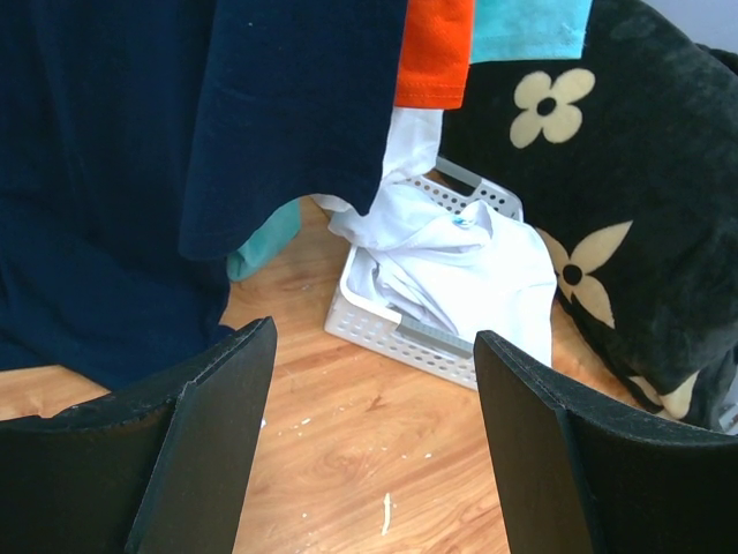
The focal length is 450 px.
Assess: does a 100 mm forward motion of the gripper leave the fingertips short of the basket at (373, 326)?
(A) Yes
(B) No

A

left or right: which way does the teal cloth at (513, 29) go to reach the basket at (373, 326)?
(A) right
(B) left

B

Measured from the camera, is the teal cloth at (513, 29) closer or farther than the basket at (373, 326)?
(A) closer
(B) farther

A

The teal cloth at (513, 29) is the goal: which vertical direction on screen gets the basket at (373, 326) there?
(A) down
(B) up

B

